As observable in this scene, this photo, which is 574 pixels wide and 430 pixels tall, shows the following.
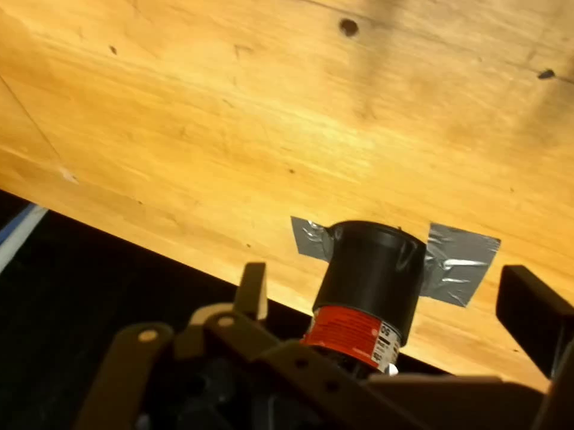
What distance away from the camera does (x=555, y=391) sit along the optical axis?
8.1 cm

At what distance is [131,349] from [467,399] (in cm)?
7.4

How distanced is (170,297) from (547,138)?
0.72 meters

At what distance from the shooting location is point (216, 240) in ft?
1.65

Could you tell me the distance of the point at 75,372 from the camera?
76.8cm

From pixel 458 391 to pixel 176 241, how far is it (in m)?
0.50

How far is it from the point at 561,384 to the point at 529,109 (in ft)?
0.53

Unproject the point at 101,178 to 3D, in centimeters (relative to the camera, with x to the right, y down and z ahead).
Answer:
(-20.2, -4.0, 48.7)

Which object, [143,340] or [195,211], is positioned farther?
[195,211]

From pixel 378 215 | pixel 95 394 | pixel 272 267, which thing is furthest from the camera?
pixel 272 267

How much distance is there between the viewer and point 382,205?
31.6cm

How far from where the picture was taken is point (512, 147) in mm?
227

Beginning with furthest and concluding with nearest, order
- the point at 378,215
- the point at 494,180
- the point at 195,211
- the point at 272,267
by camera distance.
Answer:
the point at 272,267 → the point at 195,211 → the point at 378,215 → the point at 494,180

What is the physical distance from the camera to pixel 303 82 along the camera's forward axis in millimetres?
250

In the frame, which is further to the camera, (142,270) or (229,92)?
(142,270)

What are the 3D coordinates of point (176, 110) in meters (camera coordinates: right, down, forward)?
(-0.081, -0.076, 0.324)

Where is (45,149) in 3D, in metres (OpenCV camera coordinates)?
(-0.259, -0.071, 0.482)

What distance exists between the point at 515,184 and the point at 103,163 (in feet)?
1.24

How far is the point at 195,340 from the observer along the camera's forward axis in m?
0.11

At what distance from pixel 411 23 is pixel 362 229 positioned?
0.589ft

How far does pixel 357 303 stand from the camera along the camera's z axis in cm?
31.9

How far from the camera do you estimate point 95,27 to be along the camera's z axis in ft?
0.93

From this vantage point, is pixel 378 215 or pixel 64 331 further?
pixel 64 331
